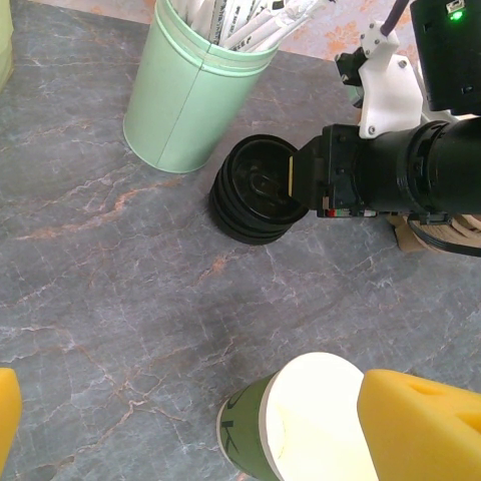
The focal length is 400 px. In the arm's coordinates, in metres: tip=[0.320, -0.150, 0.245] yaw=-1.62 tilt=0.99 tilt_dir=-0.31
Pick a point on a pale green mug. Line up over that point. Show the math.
Pale green mug: pixel (188, 95)
Where the gripper would land: (78, 430)
Error right in the picture ≈ 0.050 m
Error up in the picture ≈ 0.247 m
Picture right, in the arm's axes = (cos(yaw), sin(yaw)) = (cos(-1.62), sin(-1.62)) = (-0.049, -0.999)
Picture up, in the arm's axes = (-sin(yaw), cos(yaw)) = (0.999, -0.049)
Move = error right × picture right + error up × picture up = 0.050 × (-0.049, -0.999) + 0.247 × (0.999, -0.049) = (0.244, -0.062) m
New position = tip + move = (0.320, -0.150) + (0.244, -0.062) = (0.564, -0.212) m
Distance to move = √(0.244² + (-0.062)²) = 0.252 m
Lined up already (within 0.02 m)? 0.252 ≥ 0.02, so no
